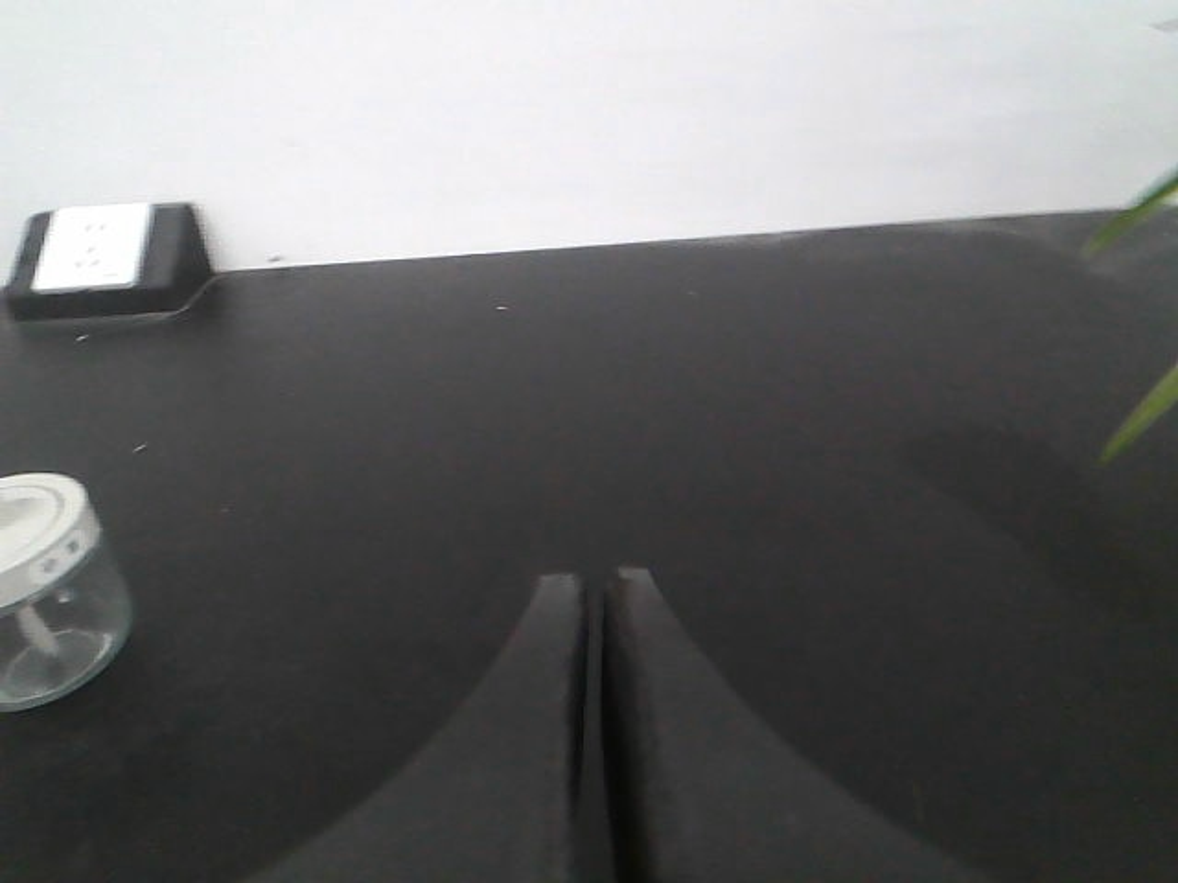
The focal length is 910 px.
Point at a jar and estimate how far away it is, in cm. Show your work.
Position in the image: (63, 589)
Edge pixels: (66, 477), (66, 692)
Apparent size = 692 - 477 = 215 px
Physical size ≈ 9.7 cm
Depth = focal length × physical size / apparent size = 910 × 9.7 / 215 = 41.1 cm
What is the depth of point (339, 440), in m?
0.60
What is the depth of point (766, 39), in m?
0.77
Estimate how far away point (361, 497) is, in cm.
54.9
